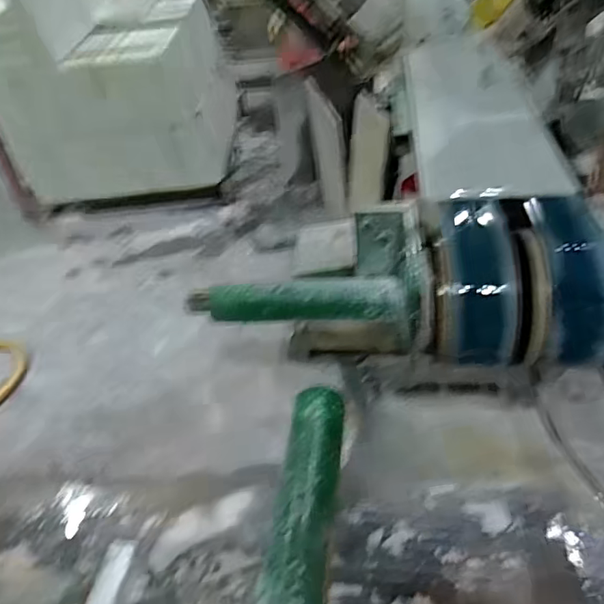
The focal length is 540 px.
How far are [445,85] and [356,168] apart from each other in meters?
0.44

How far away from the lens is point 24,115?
2290mm

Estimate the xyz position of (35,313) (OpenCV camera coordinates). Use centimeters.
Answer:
(-103.6, 4.4, 211.2)

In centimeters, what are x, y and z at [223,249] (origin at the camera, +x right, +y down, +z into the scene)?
(-35.2, -23.5, 244.8)

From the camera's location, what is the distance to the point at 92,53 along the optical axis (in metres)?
2.19

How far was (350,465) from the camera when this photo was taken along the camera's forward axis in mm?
1551

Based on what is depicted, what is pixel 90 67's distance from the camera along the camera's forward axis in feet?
7.24

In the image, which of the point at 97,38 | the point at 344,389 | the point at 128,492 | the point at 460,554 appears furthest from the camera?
the point at 97,38

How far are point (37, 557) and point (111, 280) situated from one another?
3.808 ft

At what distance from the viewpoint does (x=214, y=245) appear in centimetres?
248.1

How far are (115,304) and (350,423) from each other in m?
1.11

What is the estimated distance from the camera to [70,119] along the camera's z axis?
229.7 cm

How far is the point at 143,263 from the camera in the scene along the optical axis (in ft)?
7.86

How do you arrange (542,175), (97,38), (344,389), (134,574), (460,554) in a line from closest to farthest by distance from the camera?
(134,574) < (542,175) < (460,554) < (344,389) < (97,38)

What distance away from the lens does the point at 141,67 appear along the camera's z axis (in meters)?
2.20

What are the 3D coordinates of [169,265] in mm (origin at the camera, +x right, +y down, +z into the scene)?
(-582, -161, 2394)

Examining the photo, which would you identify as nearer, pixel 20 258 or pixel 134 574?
pixel 134 574

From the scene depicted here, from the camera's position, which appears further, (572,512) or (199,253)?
(199,253)

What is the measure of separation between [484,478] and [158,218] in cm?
191.1

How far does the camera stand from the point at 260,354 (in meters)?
1.85

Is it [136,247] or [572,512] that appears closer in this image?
[572,512]

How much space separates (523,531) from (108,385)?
4.275ft

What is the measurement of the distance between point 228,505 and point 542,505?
79.8cm
